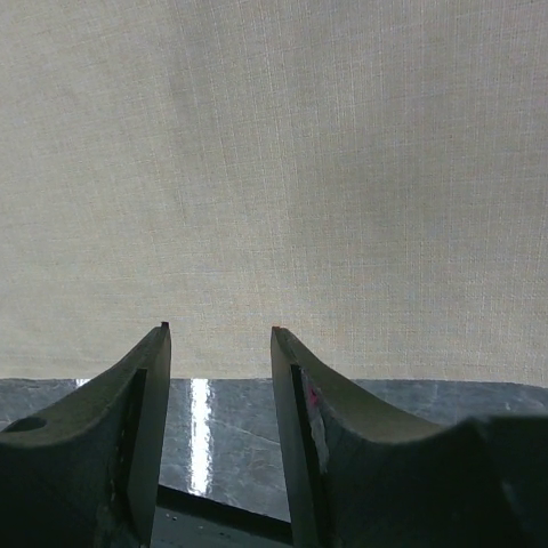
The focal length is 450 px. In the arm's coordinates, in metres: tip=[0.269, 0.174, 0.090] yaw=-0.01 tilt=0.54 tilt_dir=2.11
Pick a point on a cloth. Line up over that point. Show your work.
Cloth: pixel (359, 176)
Spot straight below the gripper: (270, 255)
Error right in the image ≈ 0.038 m
Error up in the image ≈ 0.041 m
Image right, in the arm's axes = (cos(yaw), sin(yaw)) = (cos(-0.01), sin(-0.01)) = (1.000, -0.010)
Image up, in the arm's axes = (-sin(yaw), cos(yaw)) = (0.010, 1.000)
Move = error right × image right + error up × image up = 0.038 × (1.000, -0.010) + 0.041 × (0.010, 1.000) = (0.038, 0.041) m
New position = tip + move = (0.269, 0.174) + (0.038, 0.041) = (0.307, 0.215) m
Length of the move = √(0.038² + 0.041²) = 0.056 m
Lined up before the move (within 0.02 m)? 0.056 ≥ 0.02, so no
